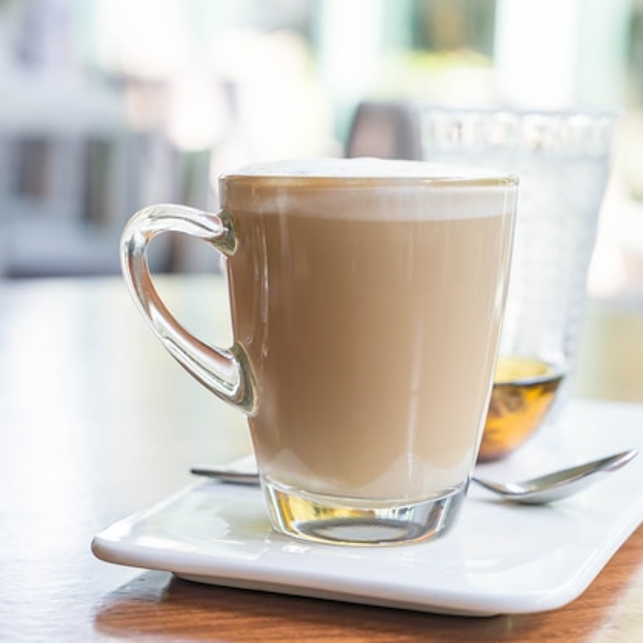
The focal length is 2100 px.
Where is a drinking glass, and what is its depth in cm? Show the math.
Pixel: (539, 246)
Edge pixels: (533, 114), (536, 428)
Span in pixels = sqrt((536 - 533)**2 + (428 - 114)**2) = 314 px
True span ~ 11.4 cm
Distance = focal length * true span / span in pixels = 2100 * 11.4 / 314 = 76.2 cm
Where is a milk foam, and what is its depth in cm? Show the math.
Pixel: (369, 189)
Edge pixels: (222, 186), (514, 193)
Span in pixels = sqrt((514 - 222)**2 + (193 - 186)**2) = 292 px
True span ~ 8.0 cm
Distance = focal length * true span / span in pixels = 2100 * 8.0 / 292 = 57.5 cm
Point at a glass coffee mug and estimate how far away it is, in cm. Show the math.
Pixel: (349, 334)
Edge pixels: (316, 162), (393, 543)
Span in pixels = sqrt((393 - 316)**2 + (543 - 162)**2) = 389 px
True span ~ 10.9 cm
Distance = focal length * true span / span in pixels = 2100 * 10.9 / 389 = 58.8 cm
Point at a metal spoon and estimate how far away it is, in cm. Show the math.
Pixel: (502, 489)
Edge pixels: (191, 471), (631, 459)
Span in pixels = sqrt((631 - 191)**2 + (471 - 459)**2) = 440 px
True span ~ 13.1 cm
Distance = focal length * true span / span in pixels = 2100 * 13.1 / 440 = 62.5 cm
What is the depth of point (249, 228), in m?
0.591
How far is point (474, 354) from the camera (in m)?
0.593
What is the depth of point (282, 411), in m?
0.597
